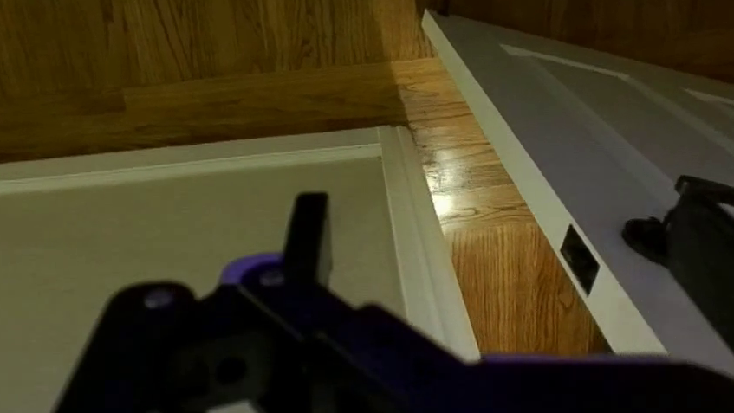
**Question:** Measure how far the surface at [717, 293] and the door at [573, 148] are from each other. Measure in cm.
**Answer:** The direct distance between the surface at [717, 293] and the door at [573, 148] works out to 51 cm.

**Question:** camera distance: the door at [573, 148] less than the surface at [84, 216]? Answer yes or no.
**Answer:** Yes

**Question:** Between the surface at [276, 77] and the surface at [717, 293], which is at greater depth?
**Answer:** Checking the surface at [276, 77] against the surface at [717, 293], the farther from the camera turns out to be the surface at [276, 77].

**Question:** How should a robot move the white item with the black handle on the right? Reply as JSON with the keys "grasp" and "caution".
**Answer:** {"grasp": "Hold the black handle and swing it slowly on its hinges", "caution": "Keep the gripper clear of the edge so it does not get pinched"}

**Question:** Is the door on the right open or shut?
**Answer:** Open

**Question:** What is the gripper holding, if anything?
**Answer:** Nothing that can be seen

